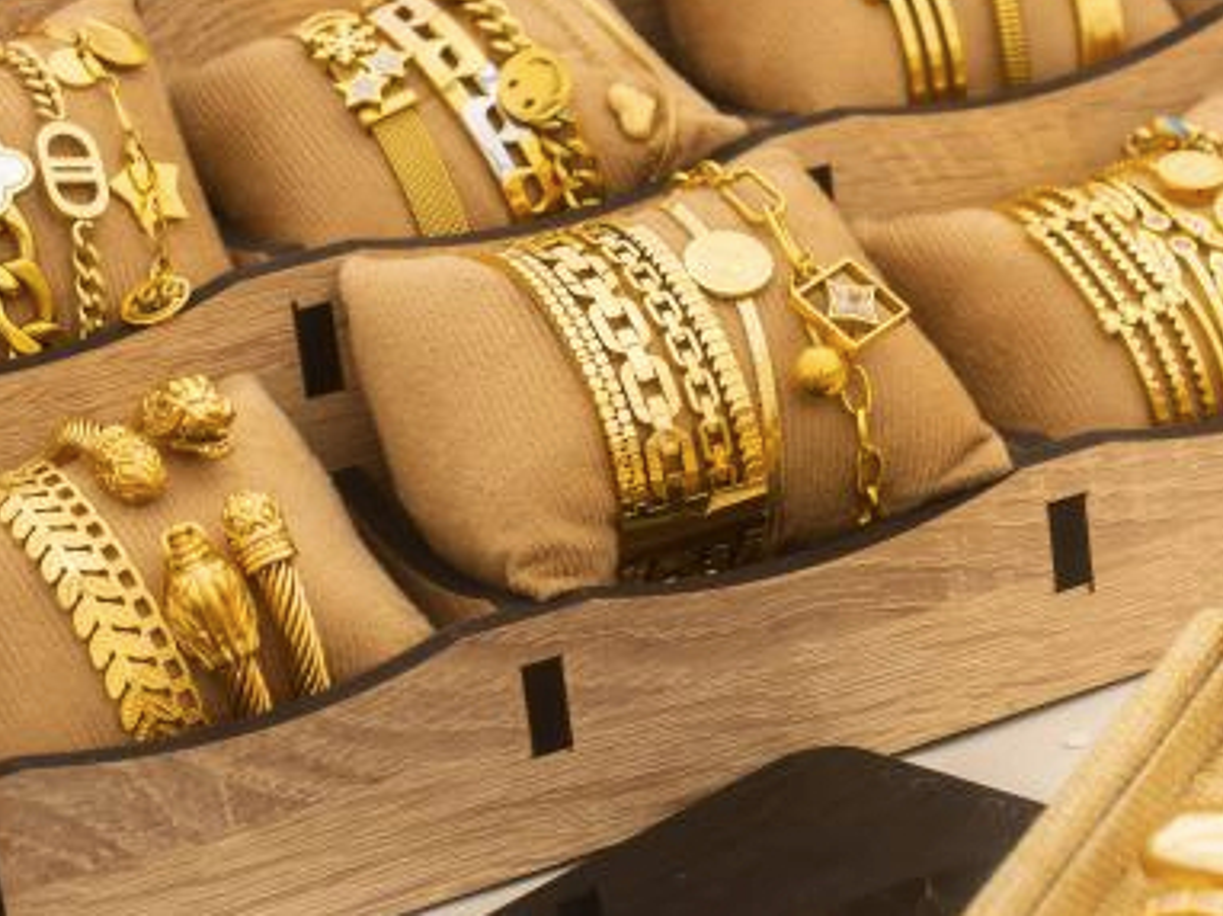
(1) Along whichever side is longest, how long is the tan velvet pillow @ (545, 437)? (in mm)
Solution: The estimated length of the tan velvet pillow @ (545, 437) is 91 mm.
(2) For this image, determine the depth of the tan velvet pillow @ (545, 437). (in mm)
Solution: The z-distance from the camera to the tan velvet pillow @ (545, 437) is 833 mm.
